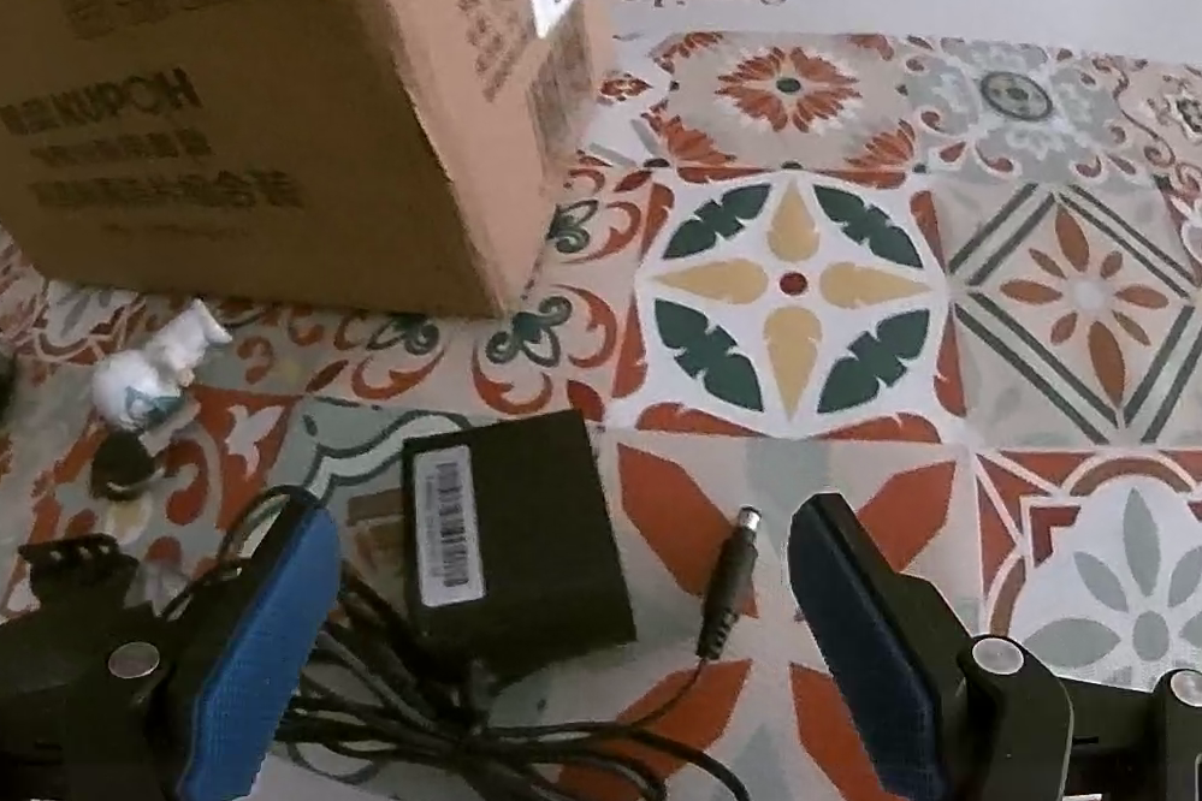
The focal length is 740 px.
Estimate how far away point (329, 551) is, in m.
0.107
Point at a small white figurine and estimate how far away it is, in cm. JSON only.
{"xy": [138, 387], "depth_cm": 20.1}
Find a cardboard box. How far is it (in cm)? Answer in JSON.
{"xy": [298, 40], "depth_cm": 14.1}
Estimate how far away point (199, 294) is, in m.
0.243
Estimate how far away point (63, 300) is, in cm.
27.4
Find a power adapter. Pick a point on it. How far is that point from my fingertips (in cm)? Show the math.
Where the fingertips would meet: at (567, 516), depth ≈ 12.9 cm
Power adapter: at (505, 517), depth ≈ 14.0 cm
Ahead = object depth - fingertip depth = 14.0 - 12.9 = 1.1 cm
Right of the fingertips ≈ -1.2 cm
Down from the fingertips ≈ 0.3 cm
Straight-line distance = √(ahead² + right² + down²) = √(1.1² + (-1.2)² + 0.3²) = 1.7 cm
